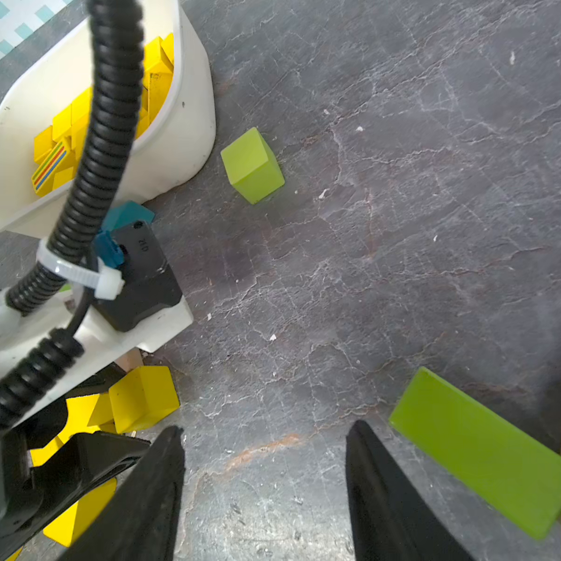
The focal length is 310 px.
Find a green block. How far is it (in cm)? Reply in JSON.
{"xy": [251, 164], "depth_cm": 20.8}
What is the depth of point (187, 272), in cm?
25.0
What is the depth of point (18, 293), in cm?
11.0
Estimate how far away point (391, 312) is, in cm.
17.7
